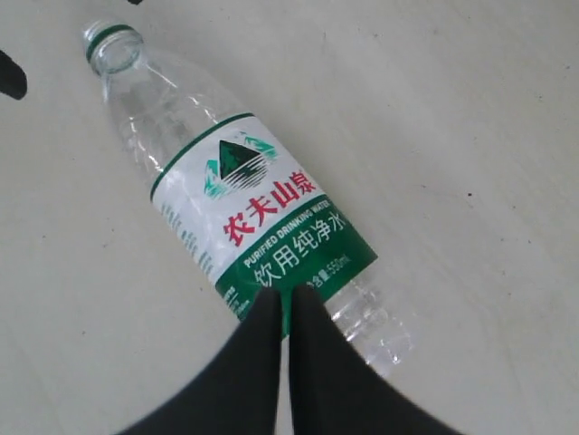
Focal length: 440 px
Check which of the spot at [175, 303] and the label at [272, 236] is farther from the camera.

the spot at [175, 303]

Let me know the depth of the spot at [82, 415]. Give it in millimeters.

249 millimeters

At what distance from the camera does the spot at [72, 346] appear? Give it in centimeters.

25.6 centimeters

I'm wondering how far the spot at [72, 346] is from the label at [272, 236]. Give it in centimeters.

15.3 centimeters

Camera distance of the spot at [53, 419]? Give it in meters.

0.252 meters

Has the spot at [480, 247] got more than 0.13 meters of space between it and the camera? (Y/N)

Y

